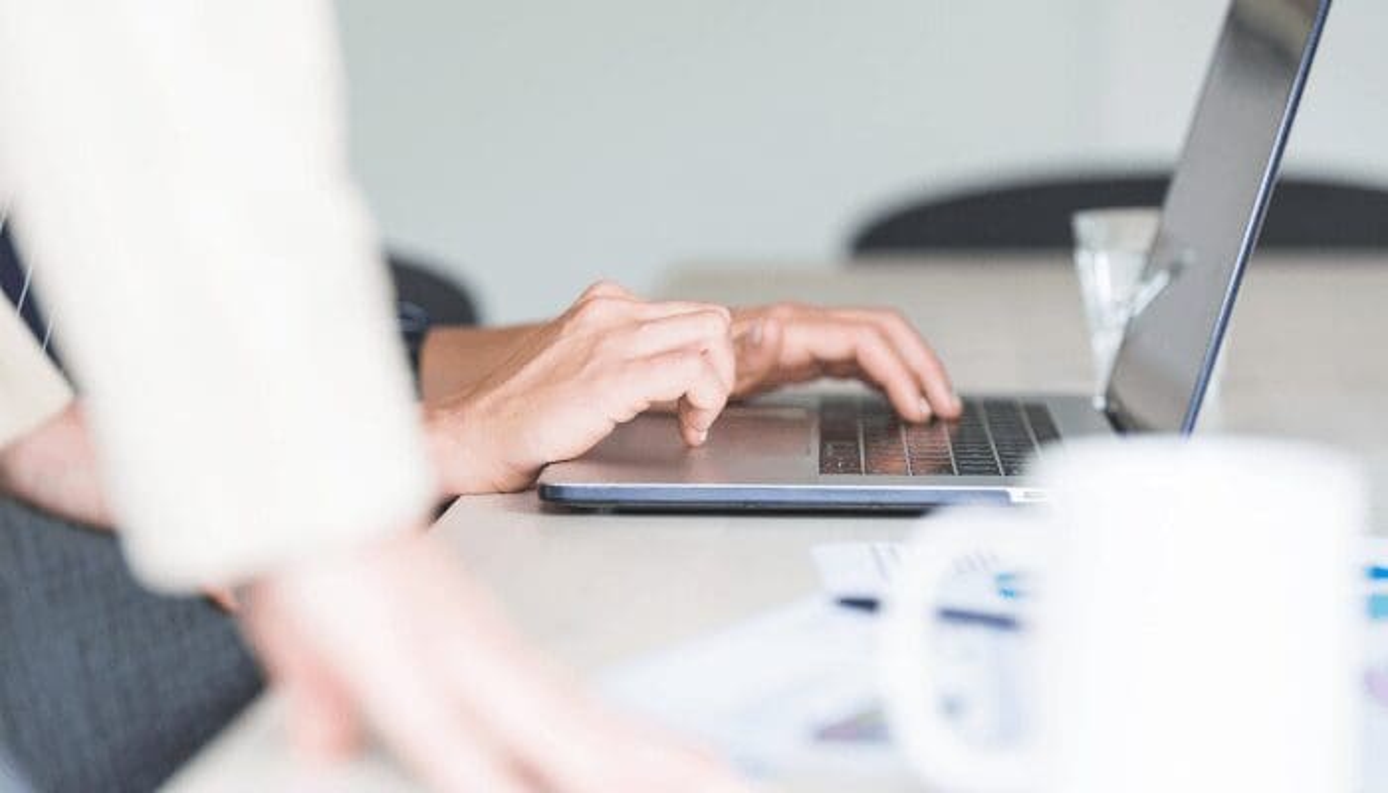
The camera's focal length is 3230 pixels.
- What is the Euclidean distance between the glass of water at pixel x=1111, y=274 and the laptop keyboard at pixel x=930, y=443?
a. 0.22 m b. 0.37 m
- a.
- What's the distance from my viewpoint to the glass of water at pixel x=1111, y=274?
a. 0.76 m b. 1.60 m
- b.
